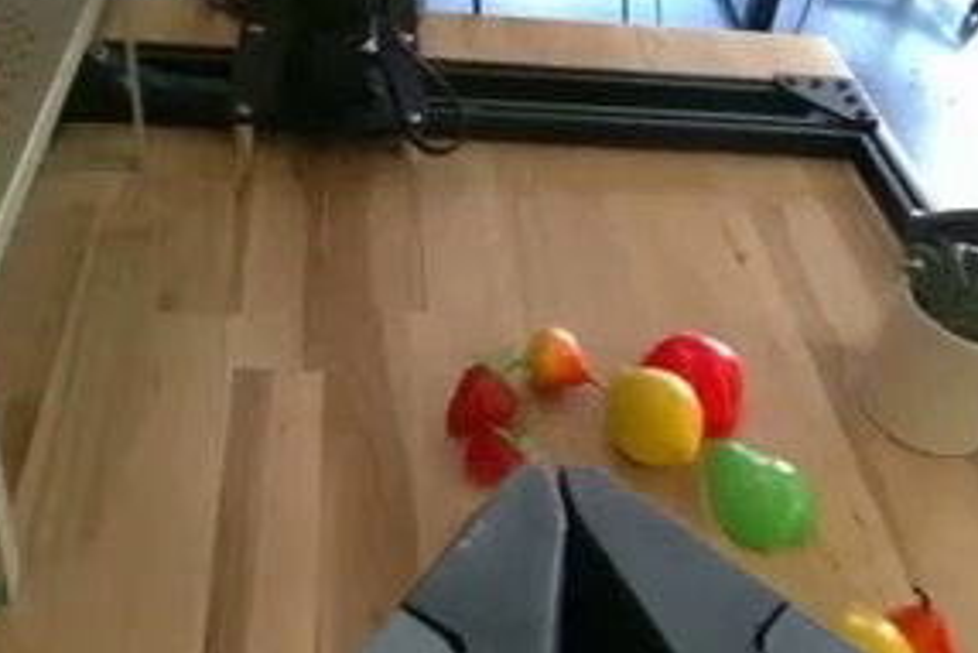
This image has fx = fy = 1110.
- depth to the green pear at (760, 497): 0.506 m
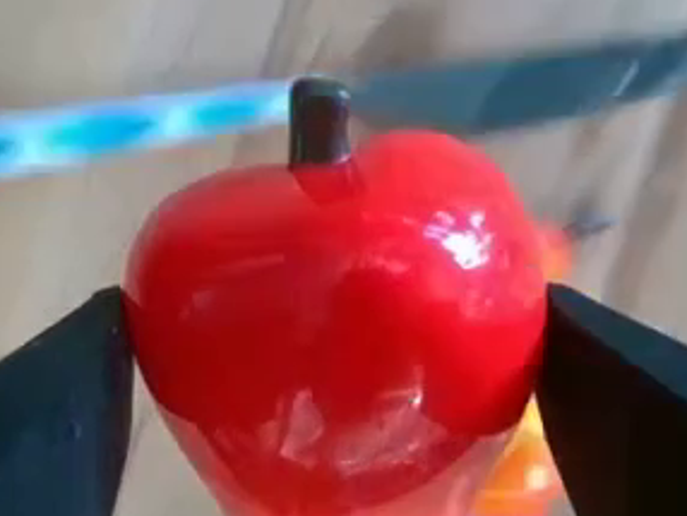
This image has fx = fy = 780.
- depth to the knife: 0.188 m
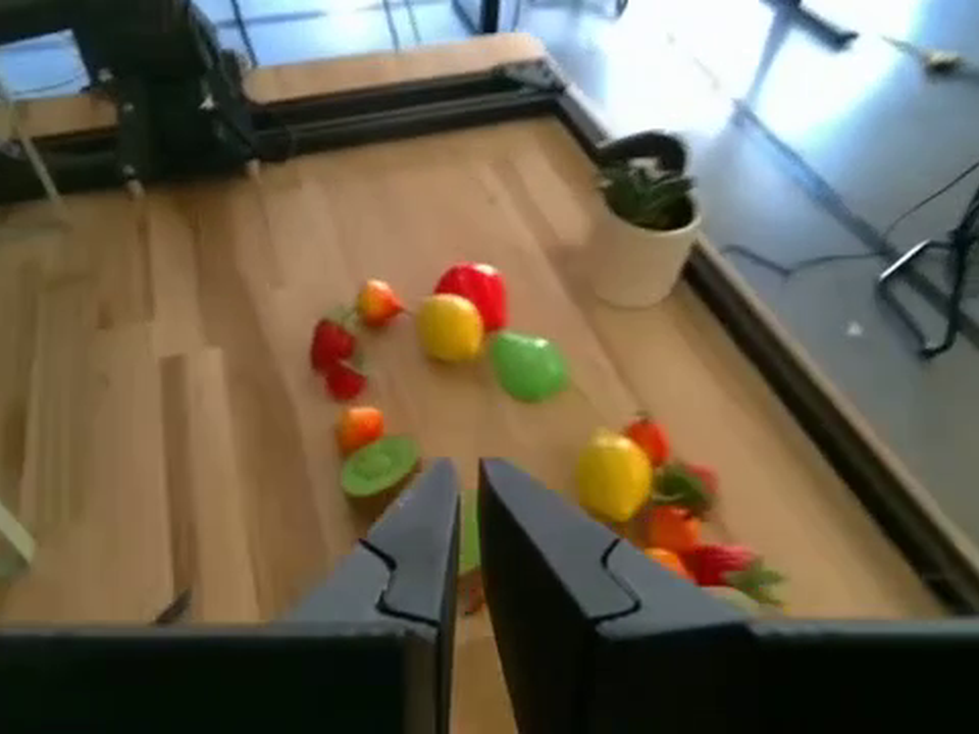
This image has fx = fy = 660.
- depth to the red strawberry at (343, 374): 0.446 m
